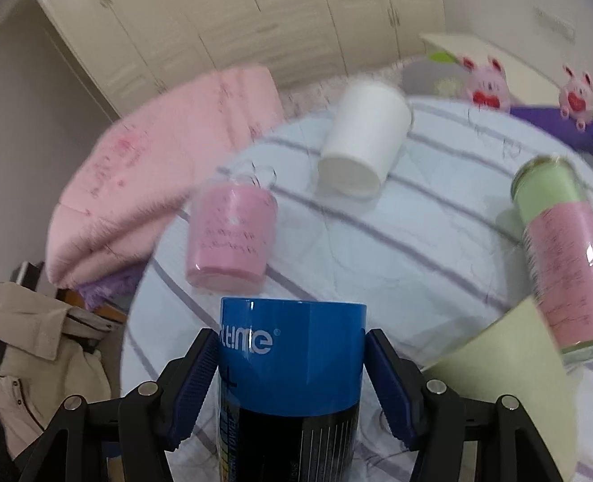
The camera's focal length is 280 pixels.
the cup at x=290, y=396 distance from viewpoint ... 3.2 inches
the point at x=100, y=187 or the point at x=142, y=96 in front ... the point at x=100, y=187
depth to the point at x=503, y=121 ... 9.3 inches
est. distance the cup at x=290, y=396 to the point at x=142, y=96 ... 79.8 inches
less depth (the point at x=332, y=353 vs the point at x=194, y=316) ... the point at x=332, y=353
estimated 3D distance, the point at x=143, y=398 to the point at x=100, y=187 ... 35.4 inches
